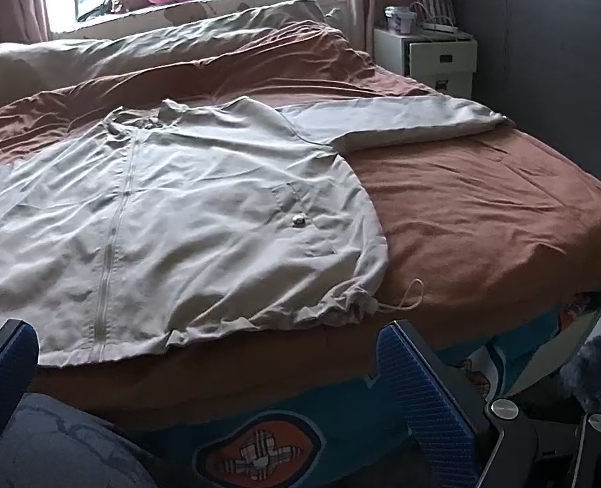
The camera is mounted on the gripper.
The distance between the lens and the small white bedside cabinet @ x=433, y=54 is 1.589 metres.
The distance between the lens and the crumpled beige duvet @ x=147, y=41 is 1.245 metres.
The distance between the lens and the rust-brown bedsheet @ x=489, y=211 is 0.487 metres.
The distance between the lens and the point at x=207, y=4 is 1.679 metres.
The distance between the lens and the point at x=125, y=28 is 1.609 metres.
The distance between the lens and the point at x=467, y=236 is 0.454 metres.
